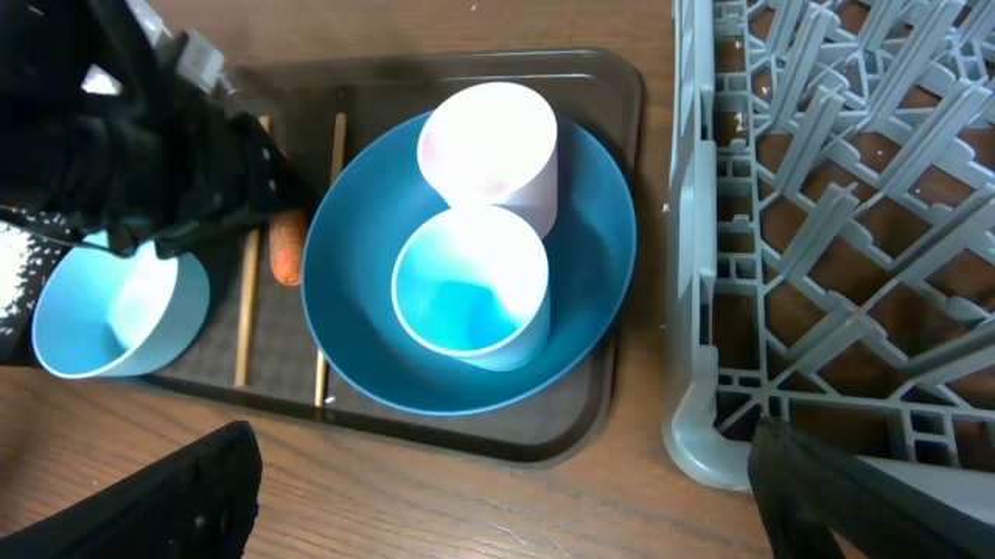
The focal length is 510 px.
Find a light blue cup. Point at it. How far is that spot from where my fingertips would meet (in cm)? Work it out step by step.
Where the fingertips would meet: at (491, 462), depth ≈ 9.5 cm
Light blue cup: at (122, 305), depth ≈ 39.5 cm
Ahead = object depth - fingertip depth = 39.5 - 9.5 = 30.0 cm
Right of the fingertips ≈ -29.3 cm
Down from the fingertips ≈ -1.2 cm
Straight-line distance = √(ahead² + right² + down²) = √(30.0² + (-29.3)² + (-1.2)²) = 42.0 cm
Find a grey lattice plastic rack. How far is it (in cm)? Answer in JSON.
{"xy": [802, 364], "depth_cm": 25.1}
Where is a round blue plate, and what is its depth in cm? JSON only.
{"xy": [381, 201], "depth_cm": 34.6}
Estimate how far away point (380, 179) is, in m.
0.34
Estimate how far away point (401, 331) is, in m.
0.33
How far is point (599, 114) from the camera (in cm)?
36.0
